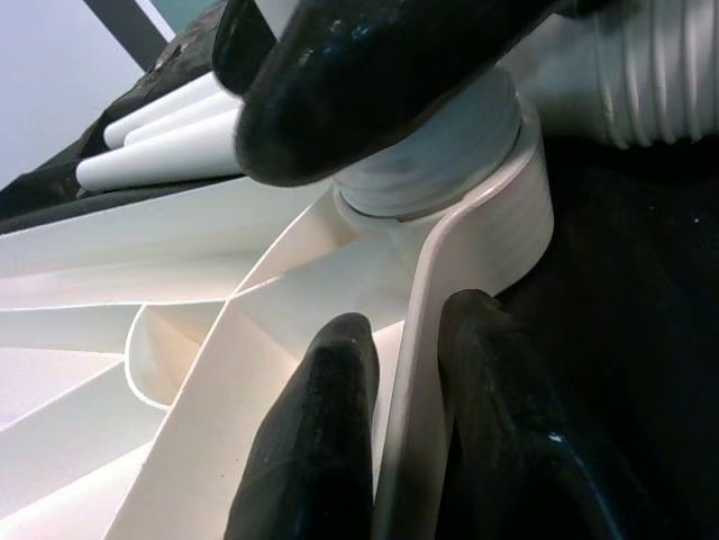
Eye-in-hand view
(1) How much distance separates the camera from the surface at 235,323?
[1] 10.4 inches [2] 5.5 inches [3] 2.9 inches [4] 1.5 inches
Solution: 2
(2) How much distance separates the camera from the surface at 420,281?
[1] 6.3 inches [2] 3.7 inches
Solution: 2
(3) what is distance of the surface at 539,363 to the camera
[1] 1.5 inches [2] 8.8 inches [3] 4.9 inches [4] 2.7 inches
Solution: 4
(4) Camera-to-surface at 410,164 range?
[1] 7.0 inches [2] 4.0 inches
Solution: 2
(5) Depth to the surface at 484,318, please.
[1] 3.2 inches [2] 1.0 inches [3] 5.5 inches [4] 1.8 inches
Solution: 1
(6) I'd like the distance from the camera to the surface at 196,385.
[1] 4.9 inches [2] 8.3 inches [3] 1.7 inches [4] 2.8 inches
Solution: 1
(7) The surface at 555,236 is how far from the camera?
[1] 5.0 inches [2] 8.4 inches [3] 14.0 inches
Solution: 1
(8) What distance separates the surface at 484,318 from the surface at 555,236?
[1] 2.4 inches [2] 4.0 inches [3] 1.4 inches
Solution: 1
